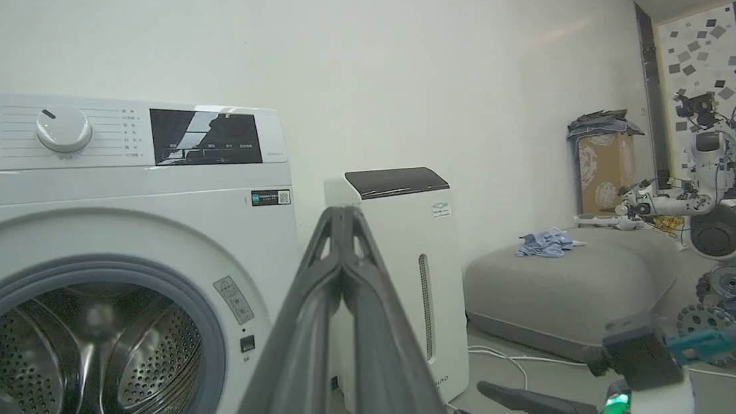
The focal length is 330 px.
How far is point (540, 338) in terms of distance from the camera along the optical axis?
1.237 meters

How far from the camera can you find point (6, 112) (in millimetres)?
324

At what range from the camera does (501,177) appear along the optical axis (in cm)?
162.6

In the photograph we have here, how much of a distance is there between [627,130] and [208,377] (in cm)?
231.5

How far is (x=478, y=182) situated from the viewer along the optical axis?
1530 millimetres

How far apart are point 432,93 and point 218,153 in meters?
1.093

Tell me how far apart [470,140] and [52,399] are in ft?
5.220

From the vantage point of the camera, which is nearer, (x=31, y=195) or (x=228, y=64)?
(x=31, y=195)

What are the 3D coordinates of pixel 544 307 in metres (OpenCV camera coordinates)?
(0.639, 0.367, 1.224)

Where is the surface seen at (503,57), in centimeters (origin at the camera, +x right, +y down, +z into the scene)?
(67.7, -74.8, 164.1)

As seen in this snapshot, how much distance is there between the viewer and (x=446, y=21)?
4.655 ft

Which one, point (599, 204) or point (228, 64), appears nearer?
point (228, 64)

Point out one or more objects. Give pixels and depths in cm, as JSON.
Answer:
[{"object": "grey cushion", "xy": [565, 285], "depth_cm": 116.5}]

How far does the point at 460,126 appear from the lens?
4.811ft

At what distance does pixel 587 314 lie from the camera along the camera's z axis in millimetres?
1108

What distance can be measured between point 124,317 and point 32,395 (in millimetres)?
213

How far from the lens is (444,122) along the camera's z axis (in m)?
1.409
